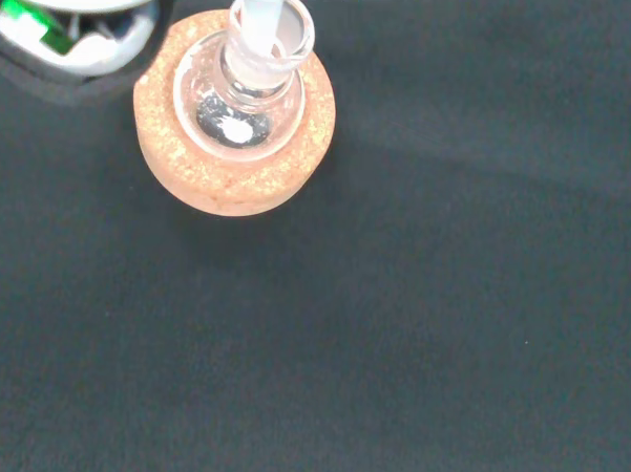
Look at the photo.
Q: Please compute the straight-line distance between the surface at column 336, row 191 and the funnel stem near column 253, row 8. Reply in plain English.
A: The funnel stem near column 253, row 8 lies at a distance from the surface at column 336, row 191 of about 11 cm.
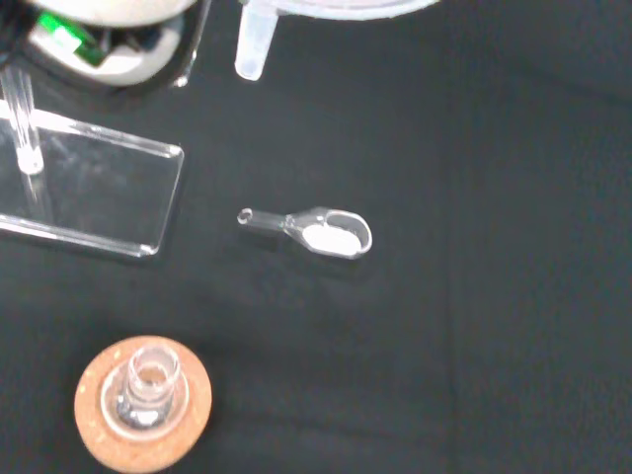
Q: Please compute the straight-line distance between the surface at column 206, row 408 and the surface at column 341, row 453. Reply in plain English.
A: The surface at column 341, row 453 lies at a distance from the surface at column 206, row 408 of about 10 cm.
